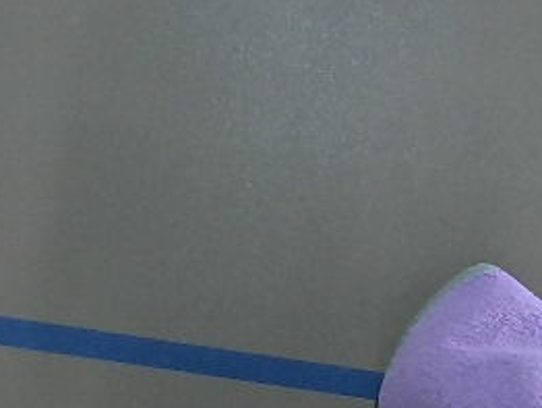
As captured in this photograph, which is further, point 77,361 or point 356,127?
point 356,127

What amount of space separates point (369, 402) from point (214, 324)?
6.2 cm

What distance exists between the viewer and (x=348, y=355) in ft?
1.110

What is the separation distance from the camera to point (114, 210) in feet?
1.146

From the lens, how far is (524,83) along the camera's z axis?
0.371 metres

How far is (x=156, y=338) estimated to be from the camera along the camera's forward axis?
1.105ft

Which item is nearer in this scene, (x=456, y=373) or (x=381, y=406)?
(x=456, y=373)

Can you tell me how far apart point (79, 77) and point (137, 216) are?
0.190 ft

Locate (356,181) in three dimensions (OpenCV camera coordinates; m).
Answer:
(0.032, -0.008, 0.357)

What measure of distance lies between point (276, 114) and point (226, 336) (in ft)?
0.282

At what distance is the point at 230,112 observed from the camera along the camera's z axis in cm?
36.2

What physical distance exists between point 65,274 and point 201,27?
0.107m

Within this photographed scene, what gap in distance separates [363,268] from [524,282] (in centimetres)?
6.0

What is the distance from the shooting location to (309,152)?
14.12 inches

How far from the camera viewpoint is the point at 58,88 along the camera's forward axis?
1.185ft

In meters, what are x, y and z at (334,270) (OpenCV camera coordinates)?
(0.023, 0.024, 0.347)

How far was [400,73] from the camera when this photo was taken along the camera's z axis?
0.369 meters

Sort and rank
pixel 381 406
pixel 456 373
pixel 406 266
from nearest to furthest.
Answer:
pixel 456 373 → pixel 381 406 → pixel 406 266

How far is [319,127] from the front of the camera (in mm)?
362

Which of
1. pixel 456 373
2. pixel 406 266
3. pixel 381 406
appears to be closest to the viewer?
pixel 456 373

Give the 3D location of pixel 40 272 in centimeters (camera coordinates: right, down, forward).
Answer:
(-8.1, 2.4, 34.2)

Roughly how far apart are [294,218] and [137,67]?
0.271 ft

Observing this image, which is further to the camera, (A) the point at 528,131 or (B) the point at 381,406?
(A) the point at 528,131
